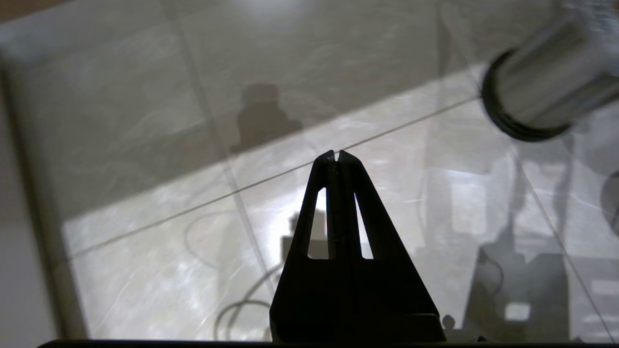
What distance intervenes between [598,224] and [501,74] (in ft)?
1.248

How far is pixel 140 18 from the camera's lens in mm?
770

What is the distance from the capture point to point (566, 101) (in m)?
0.569

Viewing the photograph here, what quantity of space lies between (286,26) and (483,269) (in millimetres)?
698

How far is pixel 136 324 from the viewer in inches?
24.73

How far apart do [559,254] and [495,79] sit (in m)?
0.398

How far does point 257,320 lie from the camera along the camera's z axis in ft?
2.074

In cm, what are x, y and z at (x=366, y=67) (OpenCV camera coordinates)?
(13.3, -24.8, 74.3)

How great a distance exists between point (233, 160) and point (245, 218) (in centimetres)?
13.2

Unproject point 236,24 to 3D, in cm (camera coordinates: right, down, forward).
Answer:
(-17.6, -36.1, 76.5)

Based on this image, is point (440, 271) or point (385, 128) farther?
point (385, 128)

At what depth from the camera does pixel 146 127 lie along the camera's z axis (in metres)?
0.712

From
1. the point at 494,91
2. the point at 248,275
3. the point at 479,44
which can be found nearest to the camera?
the point at 248,275

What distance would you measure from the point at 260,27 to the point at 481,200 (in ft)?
2.100

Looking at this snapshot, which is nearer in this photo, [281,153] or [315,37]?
[281,153]

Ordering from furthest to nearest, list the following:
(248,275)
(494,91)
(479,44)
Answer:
(479,44) > (494,91) > (248,275)

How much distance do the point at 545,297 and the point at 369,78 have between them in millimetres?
593

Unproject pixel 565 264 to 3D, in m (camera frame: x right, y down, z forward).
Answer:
(0.530, 0.187, 0.648)

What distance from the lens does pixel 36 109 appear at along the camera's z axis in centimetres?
72.7

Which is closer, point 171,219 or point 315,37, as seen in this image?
point 171,219

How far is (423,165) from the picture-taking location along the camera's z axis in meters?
0.693

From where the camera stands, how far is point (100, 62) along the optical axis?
748mm

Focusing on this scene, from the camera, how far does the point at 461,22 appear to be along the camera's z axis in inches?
30.39
